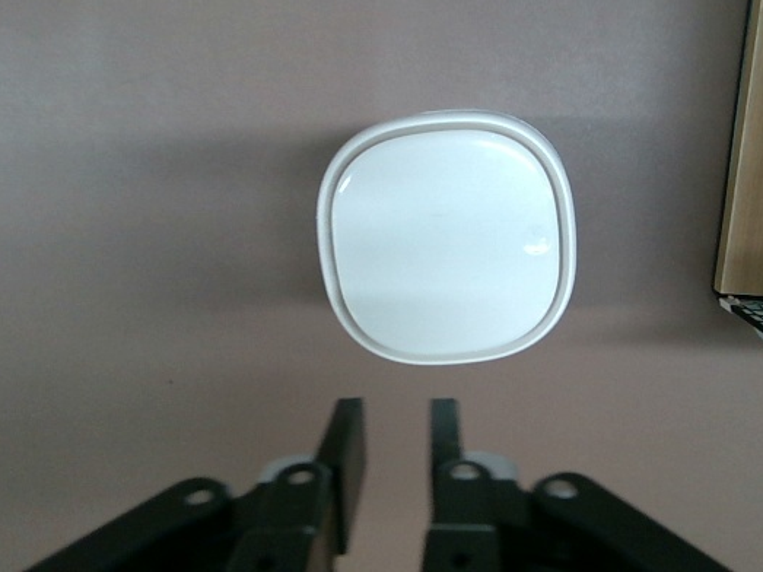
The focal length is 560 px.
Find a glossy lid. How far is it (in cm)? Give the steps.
Position in the image: (448, 235)
Opposite edges: (320, 248), (573, 227)
Apparent span = sqrt((573 - 320)**2 + (248 - 227)**2) = 254 px
True span ~ 12.9 cm
Depth = focal length * true span / apparent span = 560 * 12.9 / 254 = 28.4 cm
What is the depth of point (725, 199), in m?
0.406
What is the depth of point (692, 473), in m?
0.453
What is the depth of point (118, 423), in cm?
46.4
